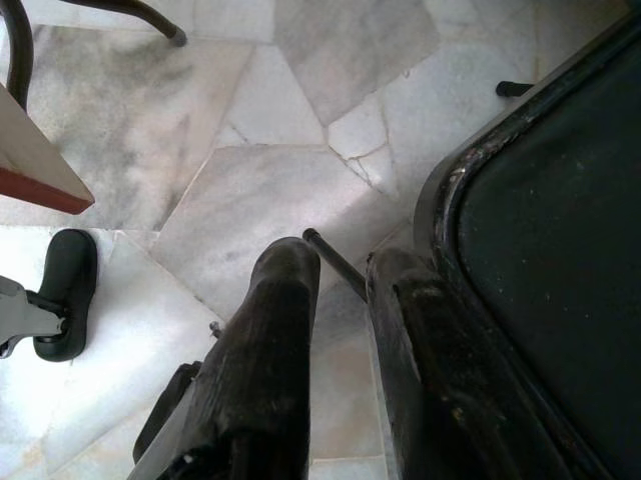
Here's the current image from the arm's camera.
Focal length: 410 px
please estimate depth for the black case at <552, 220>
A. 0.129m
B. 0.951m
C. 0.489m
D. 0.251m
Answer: D
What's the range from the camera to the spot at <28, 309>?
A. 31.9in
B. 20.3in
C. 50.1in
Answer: B
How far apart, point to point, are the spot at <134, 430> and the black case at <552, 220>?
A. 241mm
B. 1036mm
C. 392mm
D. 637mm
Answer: D
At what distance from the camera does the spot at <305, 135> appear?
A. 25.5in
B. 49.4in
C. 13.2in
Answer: A
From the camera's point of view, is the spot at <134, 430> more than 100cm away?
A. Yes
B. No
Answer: B
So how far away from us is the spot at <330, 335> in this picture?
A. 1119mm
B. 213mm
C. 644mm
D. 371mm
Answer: C
